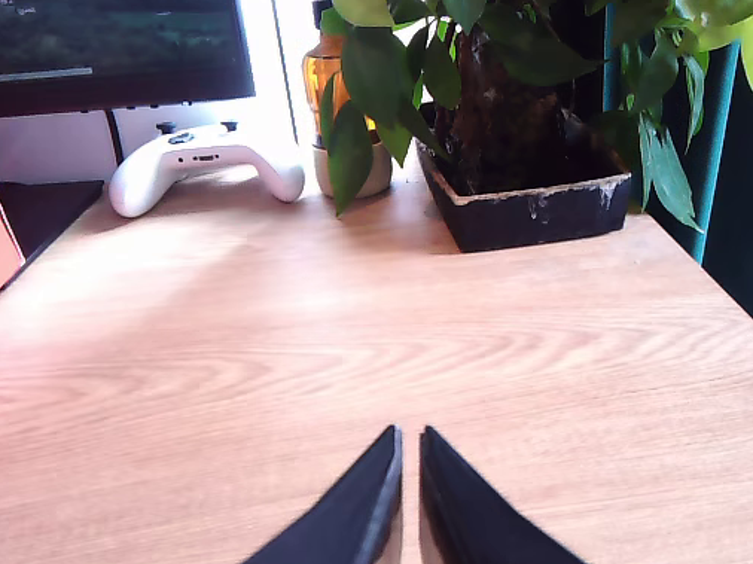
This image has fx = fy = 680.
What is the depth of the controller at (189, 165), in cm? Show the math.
Actual size ~ 14.7 cm
Edge pixels: (114, 173), (298, 156)
Apparent size = sqrt((298 - 114)**2 + (173 - 156)**2) = 185 px
Distance = focal length * actual size / apparent size = 680 * 14.7 / 185 = 54.0 cm
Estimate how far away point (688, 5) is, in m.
0.360
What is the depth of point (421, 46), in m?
0.430
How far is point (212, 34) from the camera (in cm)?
41.0
